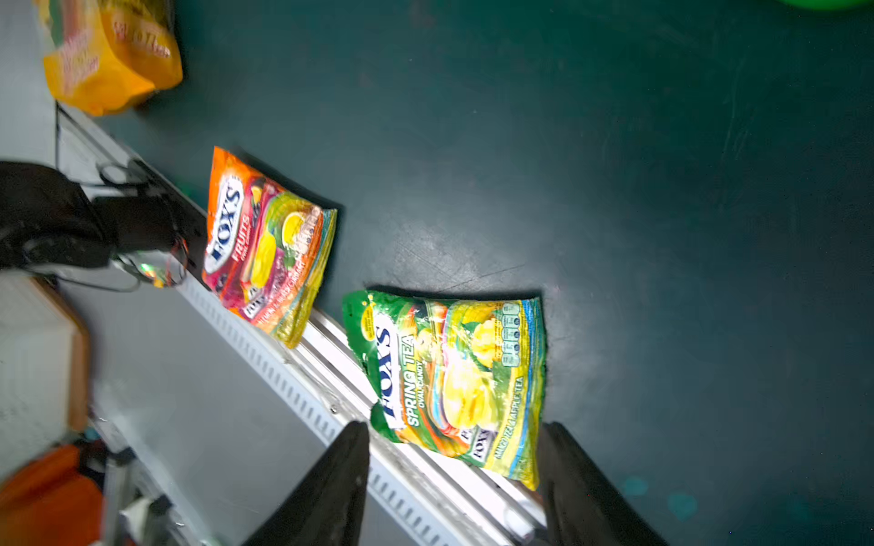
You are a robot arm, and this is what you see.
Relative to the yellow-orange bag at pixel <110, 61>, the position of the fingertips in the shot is lower.
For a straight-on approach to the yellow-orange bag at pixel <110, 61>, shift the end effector 32.5 centimetres to the left and 12.1 centimetres up.
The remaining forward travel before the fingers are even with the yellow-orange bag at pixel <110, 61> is 28.0 centimetres.
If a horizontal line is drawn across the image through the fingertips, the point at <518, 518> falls below it.
